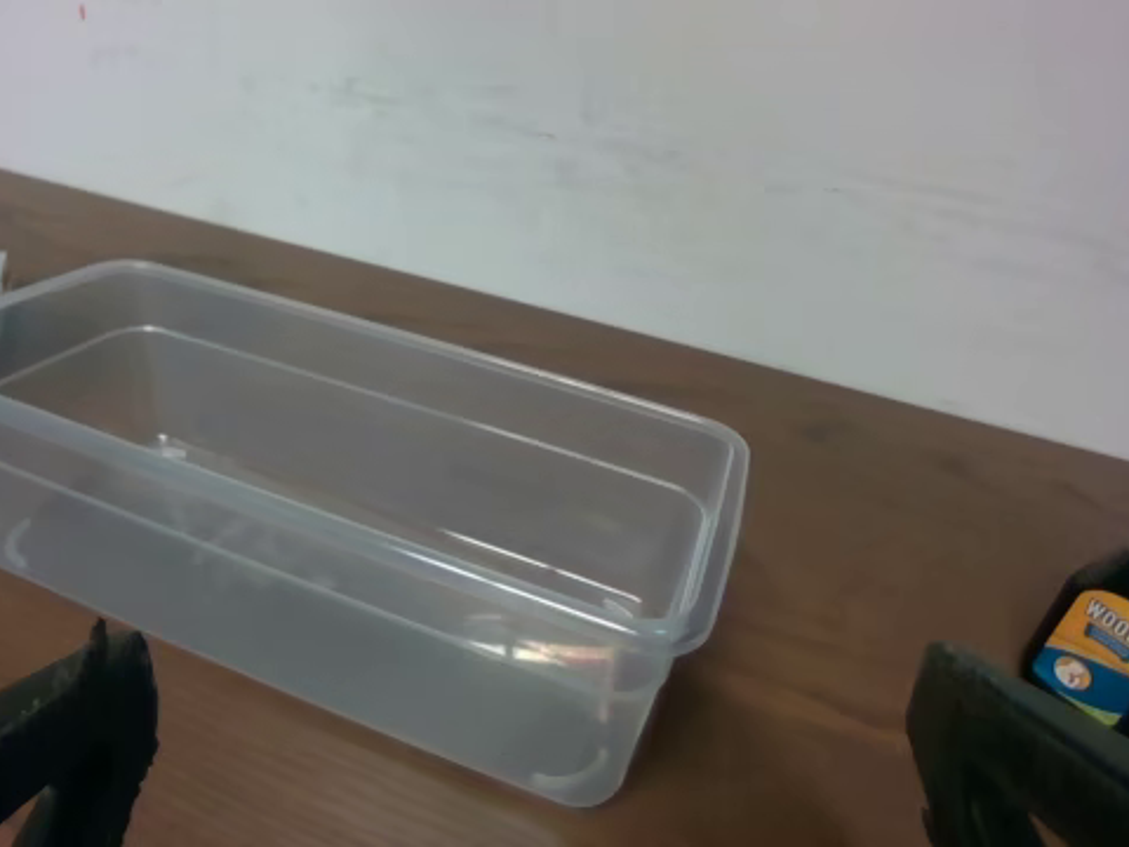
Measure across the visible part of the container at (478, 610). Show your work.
Physical size ≈ 15.5 cm
Edge pixels: (238, 669), (343, 315)
Size in pixels = √((343 − 238)² + (669 − 315)²) = 369 px
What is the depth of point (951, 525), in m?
0.442
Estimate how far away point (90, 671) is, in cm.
8.2
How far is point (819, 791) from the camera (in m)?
0.278
